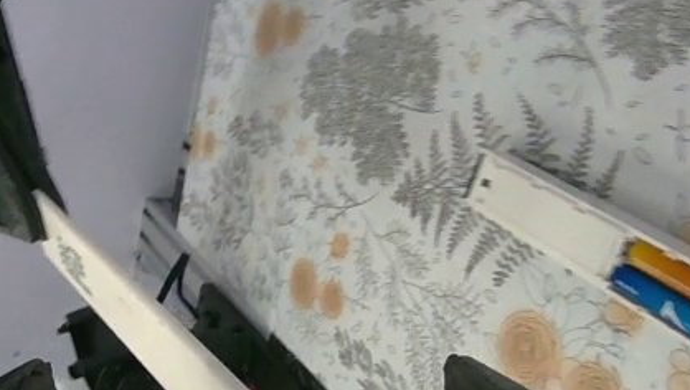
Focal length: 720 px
Where along the depth axis is the point at (x=590, y=20), counting from the camera? Tell me briefly. 0.357 m from the camera.
How much depth separates the point at (x=449, y=369) from the point at (x=410, y=23)? Answer in a sentence. That's about 0.320 m.
If I'm looking through this camera, how far away is the point at (x=301, y=336)? Tell me briefly. Around 0.541 m.
